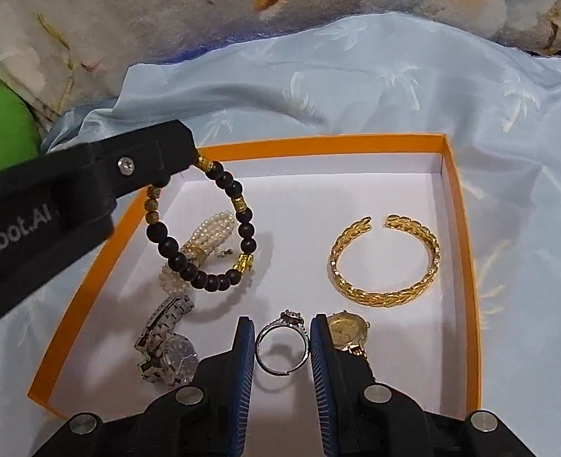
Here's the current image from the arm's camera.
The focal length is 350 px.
3D distance between the silver watch @ (166,343) and the orange-rimmed white box @ (326,142): 15.9 centimeters
the gold watch @ (346,325) depth (from camera): 15.3 centimeters
nearest pick (the orange-rimmed white box @ (326,142), the silver watch @ (166,343)): The silver watch
estimated depth of the spot at pixel (134,65): 35.4 centimeters
range the spot at pixel (314,159) to the gold watch @ (346,325): 12.6 centimeters
3D dist the spot at pixel (428,156) to the spot at pixel (522,79): 11.1 centimeters
the spot at pixel (428,156) camera distance: 21.3 centimeters
